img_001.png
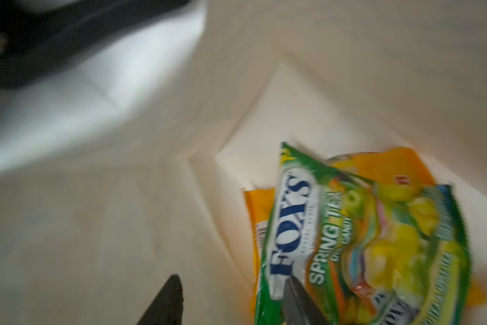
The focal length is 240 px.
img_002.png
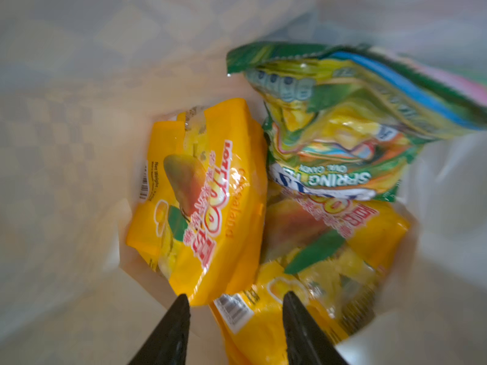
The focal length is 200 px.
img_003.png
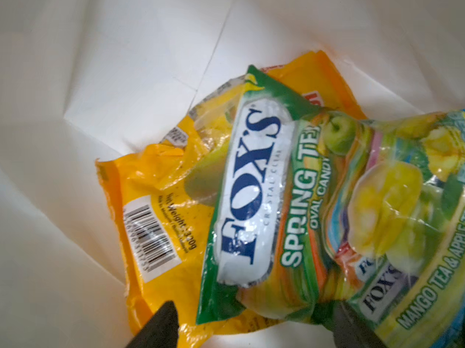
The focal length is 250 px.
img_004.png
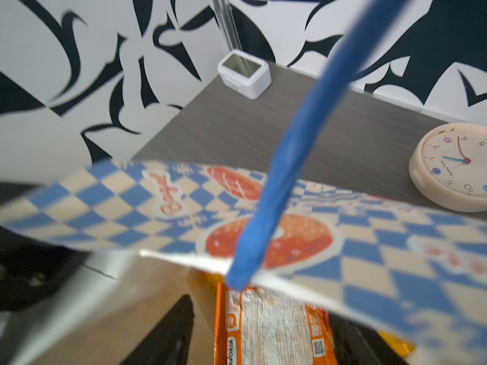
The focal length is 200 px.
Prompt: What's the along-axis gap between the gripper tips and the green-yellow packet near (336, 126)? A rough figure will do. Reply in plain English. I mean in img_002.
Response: The approach-axis offset between the TCP and the green-yellow packet near (336, 126) is 7 cm.

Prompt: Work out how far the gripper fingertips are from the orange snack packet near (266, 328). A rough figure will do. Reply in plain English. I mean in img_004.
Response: The orange snack packet near (266, 328) sits 11 cm from the gripper's fingertips.

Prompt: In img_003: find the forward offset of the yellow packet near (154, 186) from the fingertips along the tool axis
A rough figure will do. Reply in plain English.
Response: The forward offset of the yellow packet near (154, 186) from the gripper's fingertips along the tool axis is 8 cm.

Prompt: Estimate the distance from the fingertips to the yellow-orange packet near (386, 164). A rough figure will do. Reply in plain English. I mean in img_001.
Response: The yellow-orange packet near (386, 164) is located 19 cm from the end effector's fingertips.

